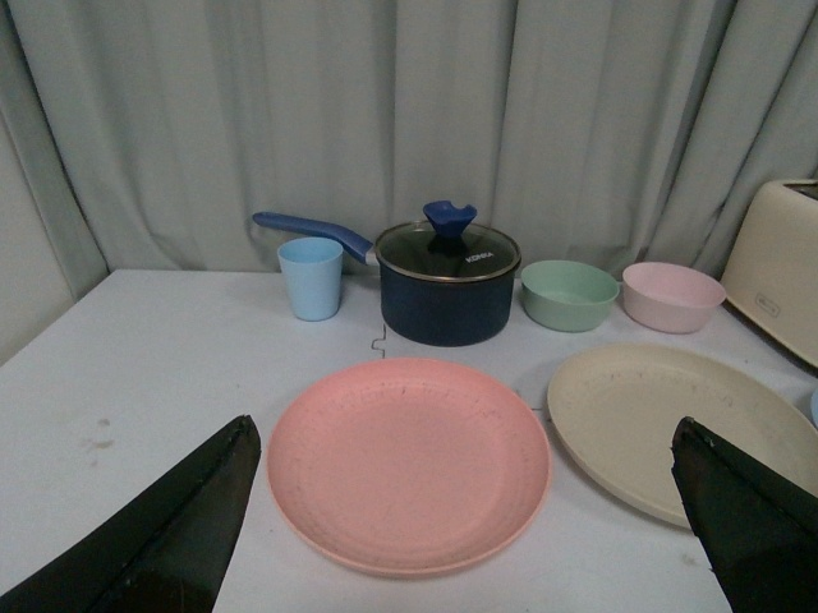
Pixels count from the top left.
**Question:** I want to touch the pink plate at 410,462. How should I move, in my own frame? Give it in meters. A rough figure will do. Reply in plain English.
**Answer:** Looks like 0.01 m to the left, 0.25 m down and 0.23 m forward.

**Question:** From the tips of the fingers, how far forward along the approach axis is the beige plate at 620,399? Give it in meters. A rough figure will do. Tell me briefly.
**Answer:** I'd say 0.31 m.

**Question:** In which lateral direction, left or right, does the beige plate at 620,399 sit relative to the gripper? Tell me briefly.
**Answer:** Looks like right.

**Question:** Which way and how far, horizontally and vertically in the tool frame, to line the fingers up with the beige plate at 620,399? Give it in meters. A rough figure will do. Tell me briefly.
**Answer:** Move 0.20 m to the right and 0.25 m down.

